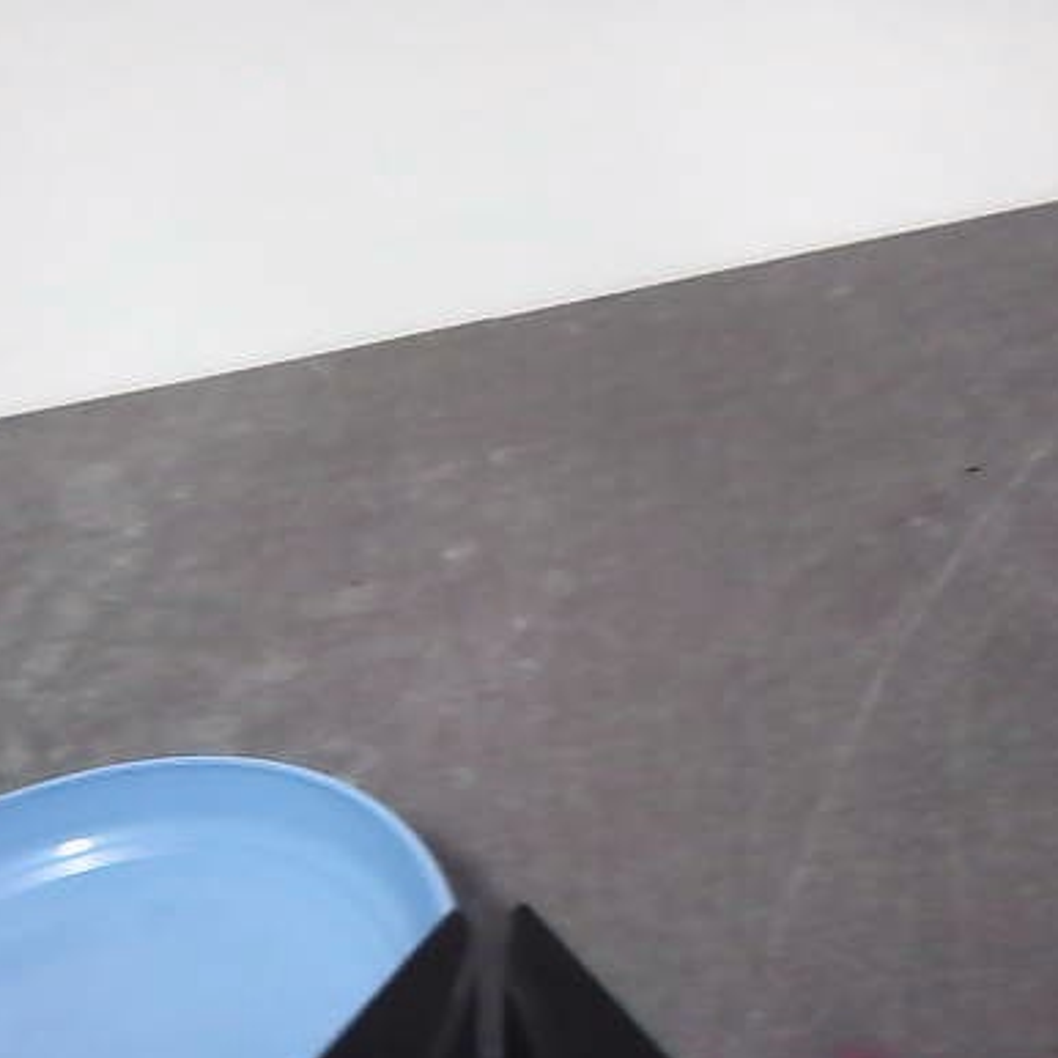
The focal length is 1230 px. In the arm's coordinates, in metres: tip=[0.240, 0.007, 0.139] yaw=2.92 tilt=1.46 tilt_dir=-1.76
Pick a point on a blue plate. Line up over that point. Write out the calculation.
Blue plate: pixel (6, 1029)
Going straight down, the gripper lands: below the picture
Gap right in the picture ~ -0.152 m
Gap up in the picture ~ 0.132 m
Picture right, in the arm's axes = (cos(yaw), sin(yaw)) = (cos(2.92), sin(2.92)) = (-0.976, 0.220)
Picture up, in the arm's axes = (-sin(yaw), cos(yaw)) = (-0.220, -0.976)
Move = gap right * picture right + gap up * picture up = -0.152 * (-0.976, 0.220) + 0.132 * (-0.220, -0.976) = (0.119, -0.162) m
Goal = tip + move = (0.240, 0.007) + (0.119, -0.162) = (0.359, -0.155) m
Length of the move = sqrt(0.119**2 + (-0.162)**2) = 0.201 m
Lined up already (within 0.02 m)? 0.201 >= 0.02, so no
